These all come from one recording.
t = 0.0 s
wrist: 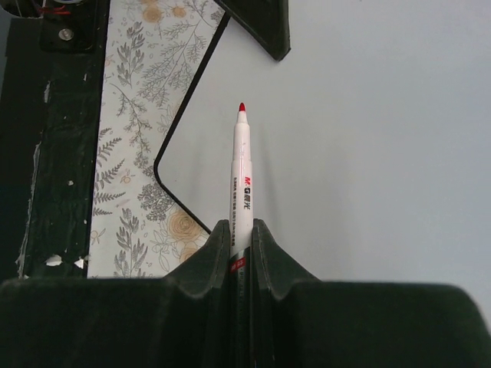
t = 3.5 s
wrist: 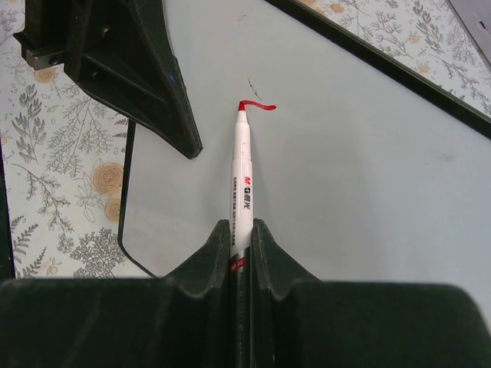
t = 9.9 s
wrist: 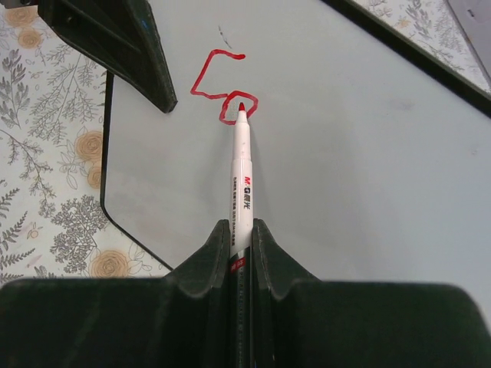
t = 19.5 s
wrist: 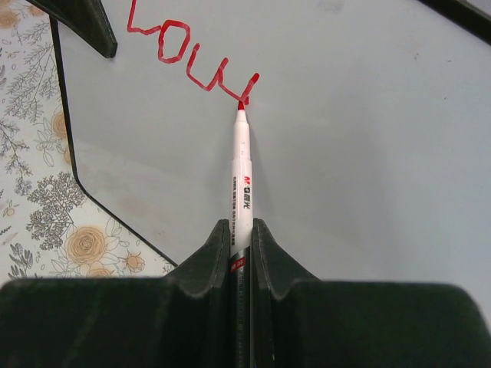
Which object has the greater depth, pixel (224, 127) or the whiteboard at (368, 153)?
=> pixel (224, 127)
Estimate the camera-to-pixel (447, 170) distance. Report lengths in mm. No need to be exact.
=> 115
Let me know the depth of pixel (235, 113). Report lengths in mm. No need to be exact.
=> 156
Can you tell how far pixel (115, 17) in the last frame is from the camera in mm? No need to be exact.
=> 161
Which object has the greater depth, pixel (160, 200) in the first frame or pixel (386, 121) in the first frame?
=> pixel (160, 200) in the first frame
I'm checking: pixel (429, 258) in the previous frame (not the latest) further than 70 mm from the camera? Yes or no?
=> yes
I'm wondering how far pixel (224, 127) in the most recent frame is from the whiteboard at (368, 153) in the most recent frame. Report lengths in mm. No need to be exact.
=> 76
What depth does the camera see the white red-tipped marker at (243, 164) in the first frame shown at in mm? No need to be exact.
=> 136
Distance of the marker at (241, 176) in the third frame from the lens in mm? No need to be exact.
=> 130
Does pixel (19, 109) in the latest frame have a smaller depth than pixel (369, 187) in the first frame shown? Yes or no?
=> no
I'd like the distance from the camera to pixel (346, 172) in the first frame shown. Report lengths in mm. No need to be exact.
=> 213
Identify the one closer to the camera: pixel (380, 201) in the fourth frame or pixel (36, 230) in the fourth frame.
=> pixel (380, 201) in the fourth frame
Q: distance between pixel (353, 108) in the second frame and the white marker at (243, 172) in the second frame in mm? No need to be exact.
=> 53
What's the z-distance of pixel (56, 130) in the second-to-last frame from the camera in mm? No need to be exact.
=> 358
